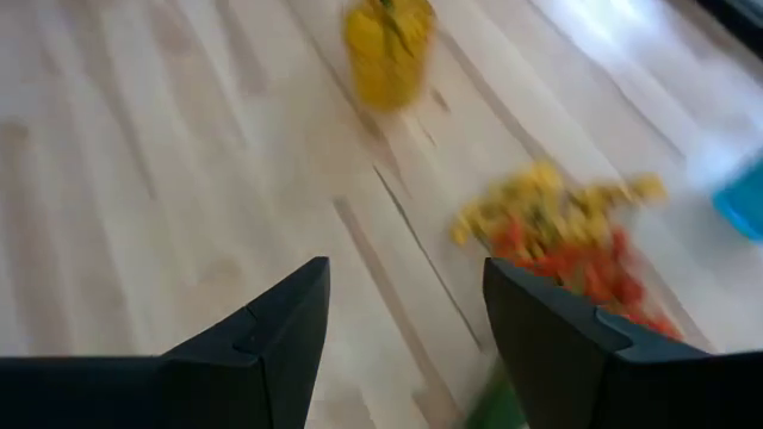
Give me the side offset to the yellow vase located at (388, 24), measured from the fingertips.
0.2in left
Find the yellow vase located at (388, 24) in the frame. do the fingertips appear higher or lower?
lower
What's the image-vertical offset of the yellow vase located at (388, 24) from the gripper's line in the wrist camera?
3.3in up
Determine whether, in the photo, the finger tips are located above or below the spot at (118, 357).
above
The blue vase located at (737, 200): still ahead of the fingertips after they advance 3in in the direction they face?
yes
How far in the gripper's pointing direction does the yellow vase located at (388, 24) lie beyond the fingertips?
8.5in
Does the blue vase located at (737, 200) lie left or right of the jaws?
right
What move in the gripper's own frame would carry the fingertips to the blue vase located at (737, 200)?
9.7in right / 1.4in down / 6.5in forward
